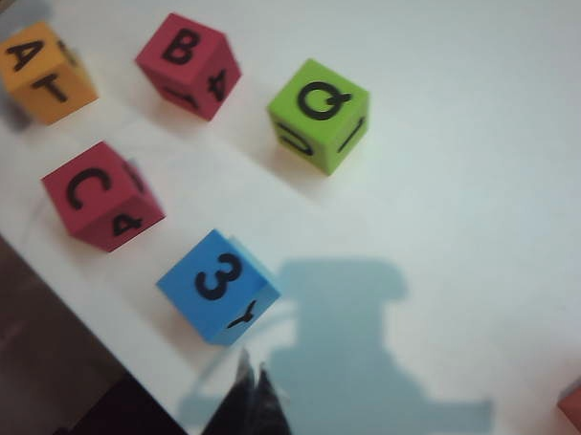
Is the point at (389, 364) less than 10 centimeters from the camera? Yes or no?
No.
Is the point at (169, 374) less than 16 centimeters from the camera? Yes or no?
No.
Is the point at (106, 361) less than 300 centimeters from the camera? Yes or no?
Yes.
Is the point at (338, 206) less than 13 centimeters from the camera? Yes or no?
No.
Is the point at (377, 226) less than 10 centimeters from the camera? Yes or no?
No.
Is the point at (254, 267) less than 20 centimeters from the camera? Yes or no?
No.
